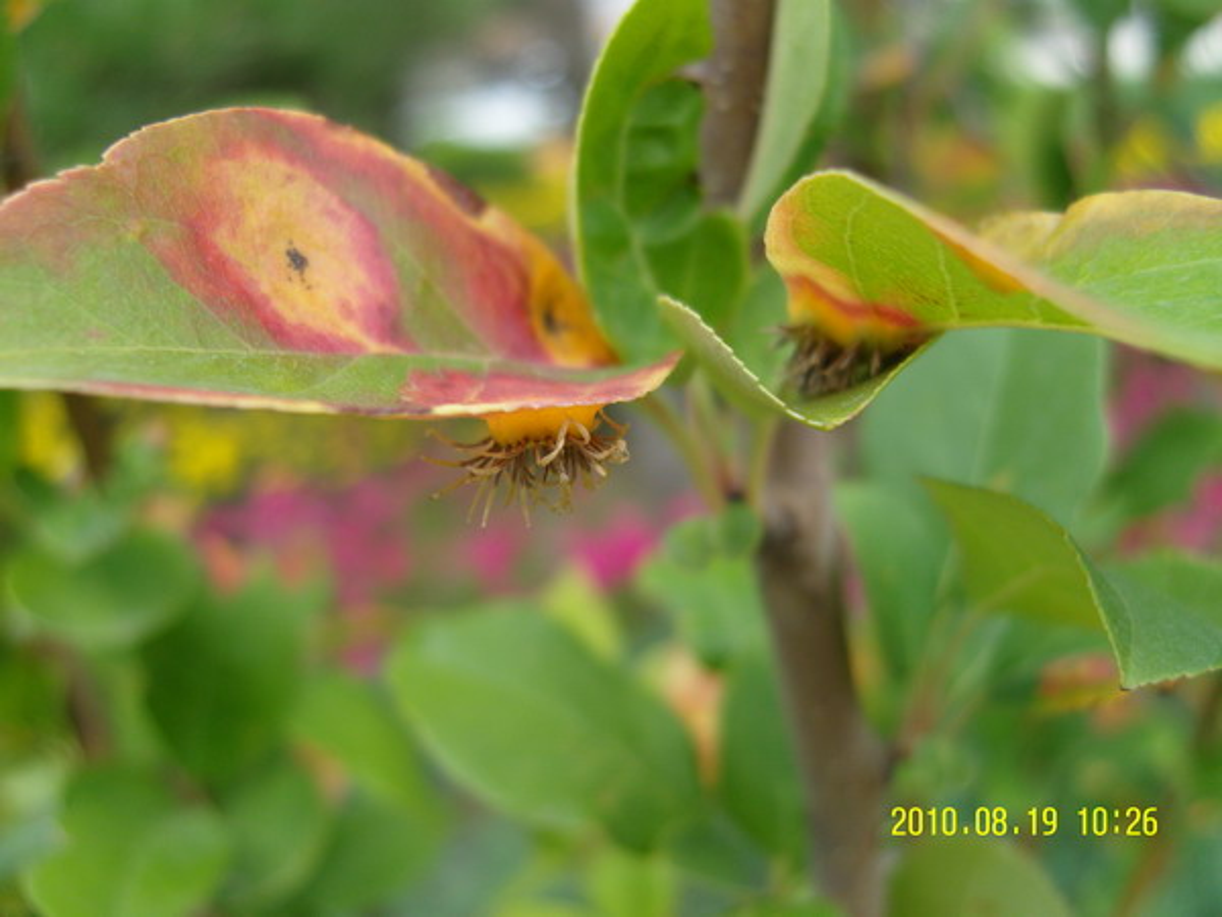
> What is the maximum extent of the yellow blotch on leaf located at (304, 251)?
1.6 cm
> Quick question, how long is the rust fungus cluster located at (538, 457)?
1.2 cm
